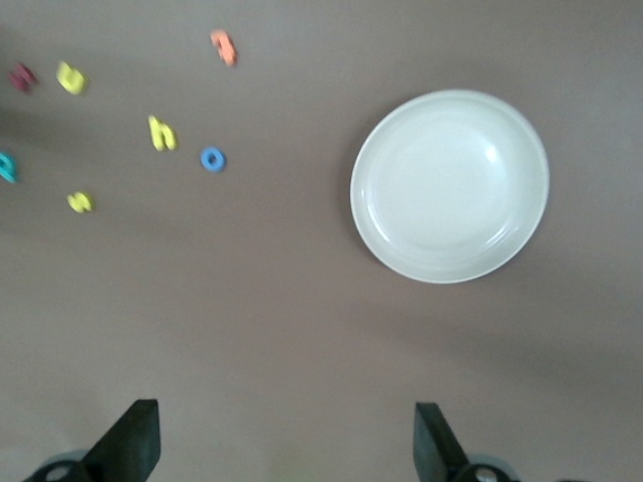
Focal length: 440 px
Q: Guess how far point <183, 160> is from the lens.
A: It's about 50.0 centimeters away.
Q: closer one? point <553, 26> / point <293, 350>
A: Point <553, 26>, by the look of it.
Q: Distance, point <553, 26> to point <293, 350>?
A: My estimate is 45.1 centimeters.
Q: does point <66, 141> exceed 70 centimeters in distance from the camera
Answer yes or no.
A: No.
Q: Give me the range from the camera to point <340, 391>.
A: Roughly 55.8 centimeters from the viewpoint.
Q: Estimate the true distance between point <183, 160> and point <66, 141>.
A: 14.5 centimeters or so.
Q: If I'm looking through this camera, how far away is point <525, 242>?
A: Close to 47.7 centimeters.
Q: What's the z-distance of point <332, 175> from the camera?
A: Maybe 48.4 centimeters.
